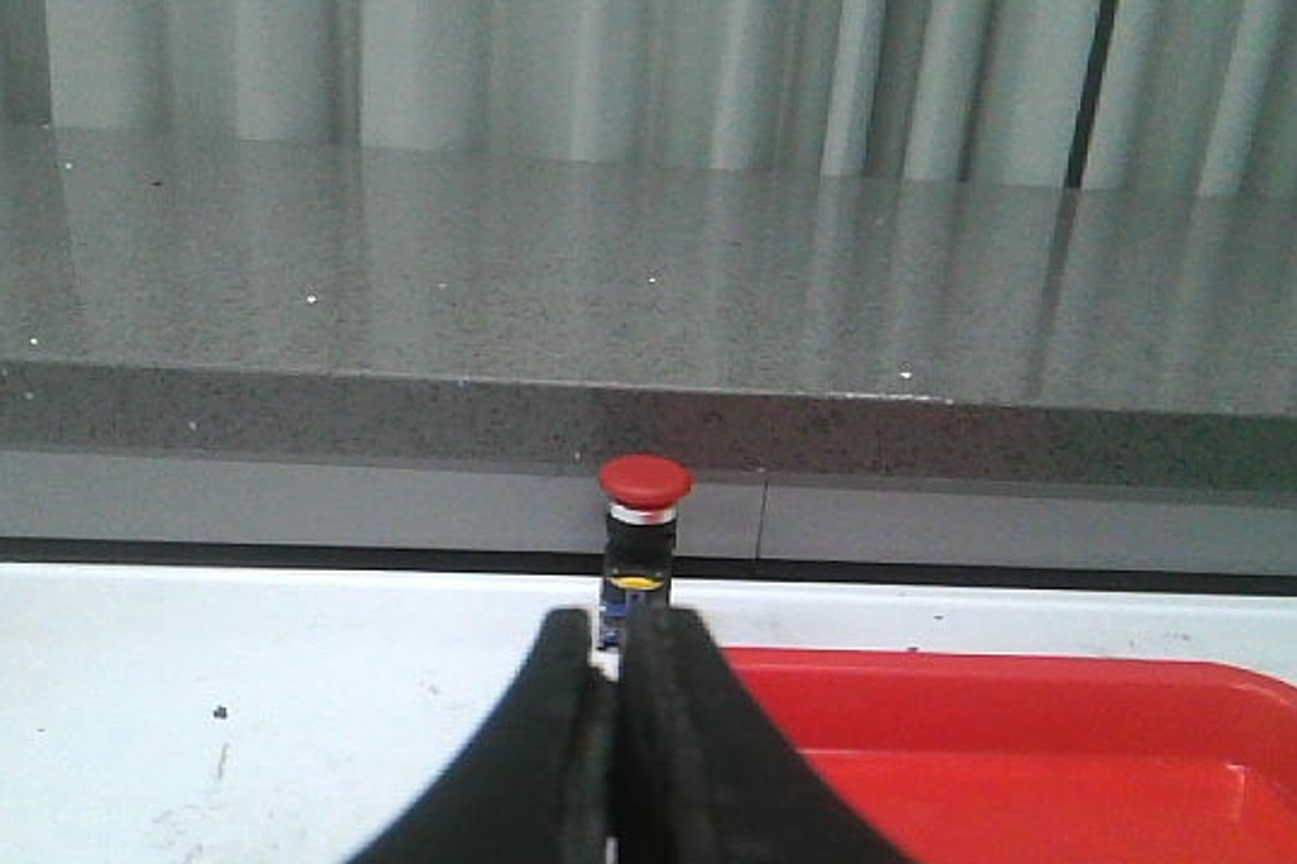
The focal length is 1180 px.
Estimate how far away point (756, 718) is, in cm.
9.5
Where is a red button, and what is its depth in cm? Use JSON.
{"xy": [638, 482], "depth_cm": 47.2}
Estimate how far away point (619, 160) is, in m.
1.04
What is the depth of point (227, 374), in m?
0.51
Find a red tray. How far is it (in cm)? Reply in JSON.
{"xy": [1180, 824], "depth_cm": 40.5}
